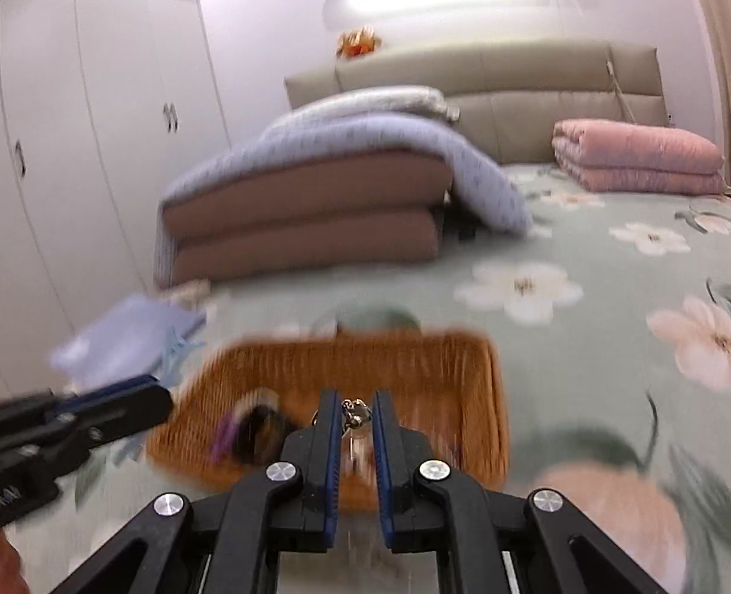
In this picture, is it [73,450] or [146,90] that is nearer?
[73,450]

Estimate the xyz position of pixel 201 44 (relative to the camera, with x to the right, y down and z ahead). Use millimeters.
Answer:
(-971, -1535, 1670)

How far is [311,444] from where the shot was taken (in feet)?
0.298

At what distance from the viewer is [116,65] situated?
3.716 ft

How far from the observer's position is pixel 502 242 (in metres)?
0.704

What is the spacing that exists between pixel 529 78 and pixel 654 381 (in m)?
1.559

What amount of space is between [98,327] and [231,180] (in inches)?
15.51

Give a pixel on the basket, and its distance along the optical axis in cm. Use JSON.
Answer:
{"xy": [417, 352], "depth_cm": 35.2}

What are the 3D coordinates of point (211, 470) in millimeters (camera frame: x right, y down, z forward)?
(-113, 127, 232)

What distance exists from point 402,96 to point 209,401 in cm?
112.9

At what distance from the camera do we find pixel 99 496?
10.86 inches

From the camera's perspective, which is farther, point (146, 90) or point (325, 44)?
point (325, 44)

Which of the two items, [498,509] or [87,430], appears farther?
[87,430]

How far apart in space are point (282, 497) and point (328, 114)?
1.280 meters

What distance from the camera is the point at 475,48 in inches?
52.58

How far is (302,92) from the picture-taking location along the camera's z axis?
1.609m

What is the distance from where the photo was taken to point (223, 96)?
1.865 meters

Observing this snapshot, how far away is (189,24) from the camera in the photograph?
1.533 m
